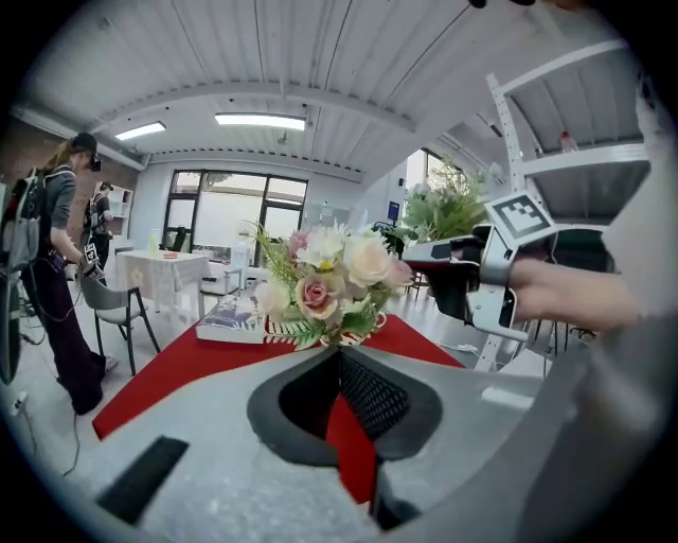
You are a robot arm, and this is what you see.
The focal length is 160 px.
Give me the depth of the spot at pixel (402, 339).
about 0.52m
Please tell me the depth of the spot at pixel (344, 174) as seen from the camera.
about 3.23m
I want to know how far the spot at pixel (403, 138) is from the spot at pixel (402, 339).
about 2.57m
